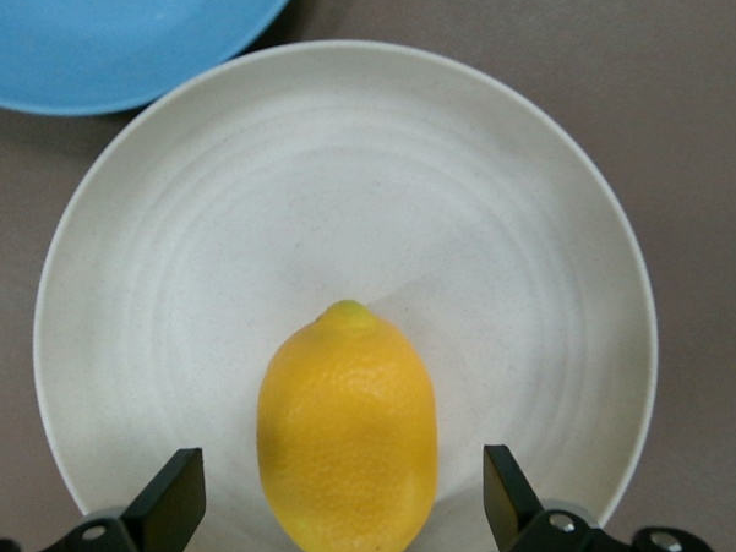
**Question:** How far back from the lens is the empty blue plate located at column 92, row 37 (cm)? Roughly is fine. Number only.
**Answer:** 18

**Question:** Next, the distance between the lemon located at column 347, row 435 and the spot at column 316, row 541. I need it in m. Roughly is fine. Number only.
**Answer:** 0.04

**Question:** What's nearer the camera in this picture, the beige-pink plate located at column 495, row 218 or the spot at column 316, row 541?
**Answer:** spot at column 316, row 541

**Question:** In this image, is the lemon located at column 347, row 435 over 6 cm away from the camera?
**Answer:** Yes.

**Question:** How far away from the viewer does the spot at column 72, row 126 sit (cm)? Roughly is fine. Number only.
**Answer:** 19

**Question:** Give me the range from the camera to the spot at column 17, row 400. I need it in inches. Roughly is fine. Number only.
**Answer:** 8

